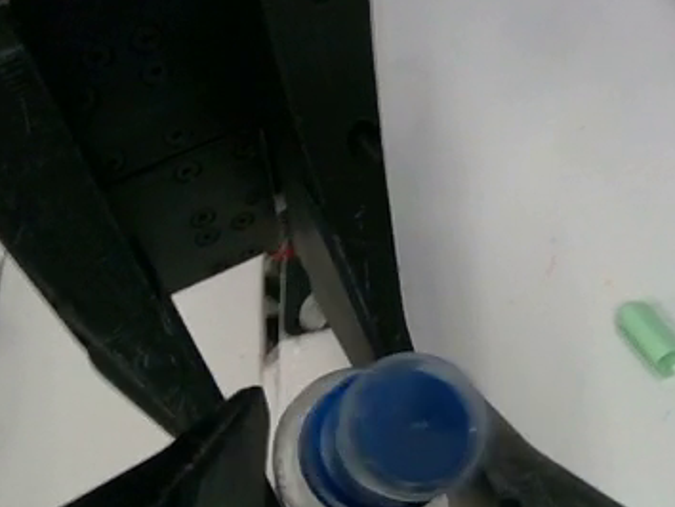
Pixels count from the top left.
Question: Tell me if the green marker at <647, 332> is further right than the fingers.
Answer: Yes.

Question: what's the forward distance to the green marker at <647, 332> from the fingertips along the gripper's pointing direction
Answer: 6.6 inches.

